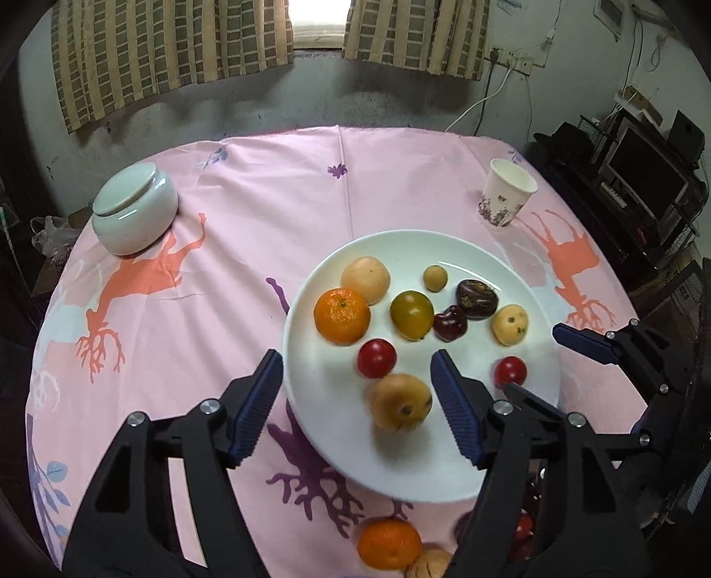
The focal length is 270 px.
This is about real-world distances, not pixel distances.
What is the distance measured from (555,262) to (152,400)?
0.505m

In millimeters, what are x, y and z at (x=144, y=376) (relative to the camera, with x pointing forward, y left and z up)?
(194, 204, -92)

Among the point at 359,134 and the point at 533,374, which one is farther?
the point at 359,134

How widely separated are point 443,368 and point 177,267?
0.985 feet

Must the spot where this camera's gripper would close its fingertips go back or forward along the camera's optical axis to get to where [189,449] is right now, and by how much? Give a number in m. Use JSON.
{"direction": "back", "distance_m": 0.078}

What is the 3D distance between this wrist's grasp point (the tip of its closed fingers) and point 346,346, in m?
0.102

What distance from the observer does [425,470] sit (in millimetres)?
167

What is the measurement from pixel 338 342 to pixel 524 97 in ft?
4.081

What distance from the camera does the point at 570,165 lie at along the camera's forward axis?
0.766m

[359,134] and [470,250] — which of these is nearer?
[470,250]

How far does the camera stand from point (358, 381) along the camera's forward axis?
213 mm

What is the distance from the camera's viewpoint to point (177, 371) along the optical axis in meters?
0.204

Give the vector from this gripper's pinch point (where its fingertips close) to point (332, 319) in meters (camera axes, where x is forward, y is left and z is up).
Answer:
(0.077, 0.017, 0.006)

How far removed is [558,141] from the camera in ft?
2.587

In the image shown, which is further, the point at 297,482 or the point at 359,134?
the point at 359,134

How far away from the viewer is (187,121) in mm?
719

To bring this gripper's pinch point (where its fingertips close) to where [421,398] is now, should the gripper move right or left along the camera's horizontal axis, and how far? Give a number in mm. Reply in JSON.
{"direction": "right", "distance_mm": 44}

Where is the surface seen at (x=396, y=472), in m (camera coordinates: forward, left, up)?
(0.163, -0.030, -0.139)

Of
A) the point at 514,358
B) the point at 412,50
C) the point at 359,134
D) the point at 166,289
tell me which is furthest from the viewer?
the point at 412,50

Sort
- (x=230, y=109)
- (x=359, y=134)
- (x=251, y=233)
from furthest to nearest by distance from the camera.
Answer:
1. (x=230, y=109)
2. (x=359, y=134)
3. (x=251, y=233)

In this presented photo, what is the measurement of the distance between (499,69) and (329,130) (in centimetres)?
84.5

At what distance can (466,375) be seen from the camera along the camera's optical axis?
222 millimetres

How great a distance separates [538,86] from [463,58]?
0.490 metres

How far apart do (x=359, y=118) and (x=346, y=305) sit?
0.906 meters

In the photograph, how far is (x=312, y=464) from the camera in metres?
0.172

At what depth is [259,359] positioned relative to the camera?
0.220 m

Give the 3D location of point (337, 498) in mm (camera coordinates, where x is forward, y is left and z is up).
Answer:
(159, 14, -164)
